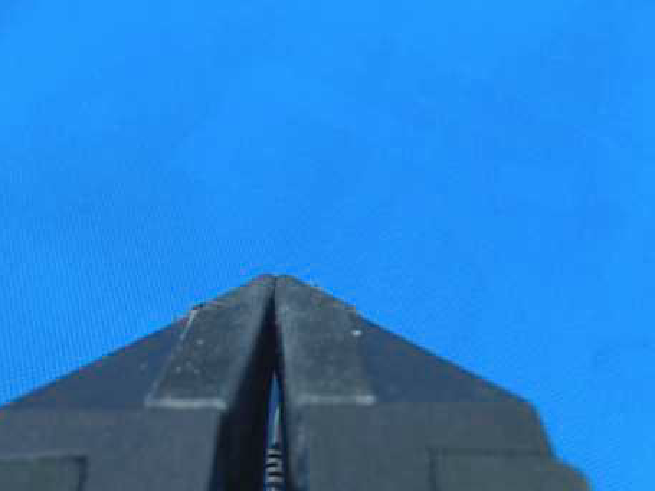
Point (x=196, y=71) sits 32.6 centimetres from the camera.
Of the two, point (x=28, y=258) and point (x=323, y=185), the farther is point (x=323, y=185).
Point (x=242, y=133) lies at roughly 31.2 centimetres from the camera.
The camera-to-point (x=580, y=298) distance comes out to 30.0 centimetres.
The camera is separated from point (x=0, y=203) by 27.1 centimetres.
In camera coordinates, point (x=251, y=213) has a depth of 29.1 centimetres.
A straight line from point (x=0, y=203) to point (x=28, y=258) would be 2.2 centimetres long.
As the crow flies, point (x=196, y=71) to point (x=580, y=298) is 15.0 centimetres.
